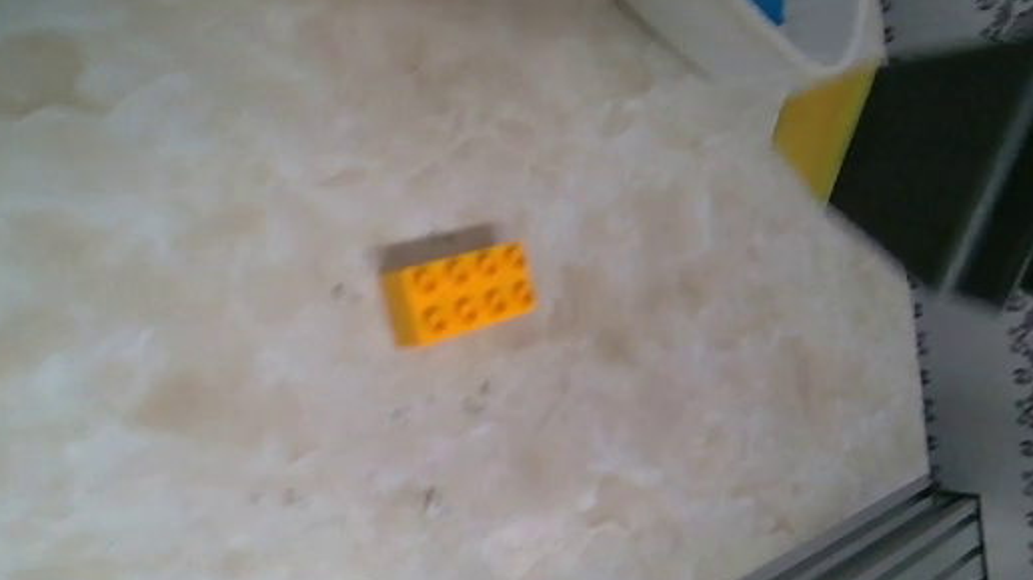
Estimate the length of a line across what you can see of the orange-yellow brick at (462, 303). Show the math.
Physical size ≈ 3.1 cm
Opposite edges: (450, 257), (470, 331)
Apparent size = √((470 − 450)² + (331 − 257)²) = 77 px
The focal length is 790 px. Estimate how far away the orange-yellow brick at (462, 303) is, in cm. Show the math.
Depth = focal length × physical size ÷ apparent size = 790 × 3.1 ÷ 77 = 31.8 cm
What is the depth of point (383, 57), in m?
0.328
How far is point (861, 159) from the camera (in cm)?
19.0
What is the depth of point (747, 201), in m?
0.480
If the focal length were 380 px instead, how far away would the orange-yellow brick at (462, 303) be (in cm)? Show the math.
Depth = focal length × physical size ÷ apparent size = 380 × 3.1 ÷ 77 = 15.3 cm
